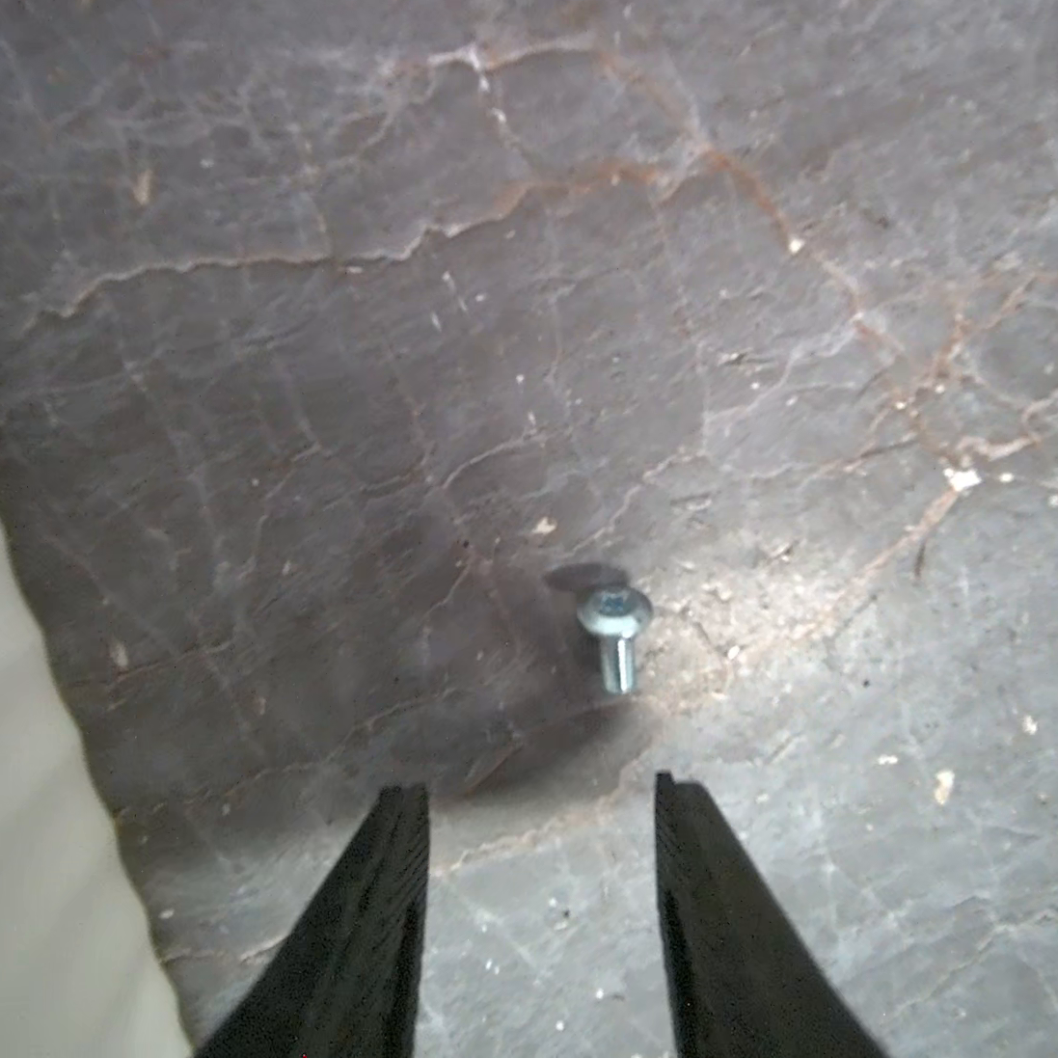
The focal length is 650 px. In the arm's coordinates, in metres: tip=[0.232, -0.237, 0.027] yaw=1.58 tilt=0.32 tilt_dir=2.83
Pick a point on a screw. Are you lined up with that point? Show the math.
Screw: pixel (615, 634)
Where the gripper would land: (521, 760)
Error right in the picture ≈ 0.016 m
Error up in the picture ≈ 0.022 m
Picture right, in the arm's axes = (cos(yaw), sin(yaw)) = (cos(1.58), sin(1.58)) = (-0.009, 1.000)
Picture up, in the arm's axes = (-sin(yaw), cos(yaw)) = (-1.000, -0.009)
Move = error right · picture right + error up · picture up = 0.016 · (-0.009, 1.000) + 0.022 · (-1.000, -0.009) = (-0.022, 0.016) m
New position = tip + move = (0.232, -0.237) + (-0.022, 0.016) = (0.210, -0.221) m
Distance to move = √((-0.022)² + 0.016²) = 0.027 m
Lined up (within 0.02 m)? 0.027 ≥ 0.02, so no
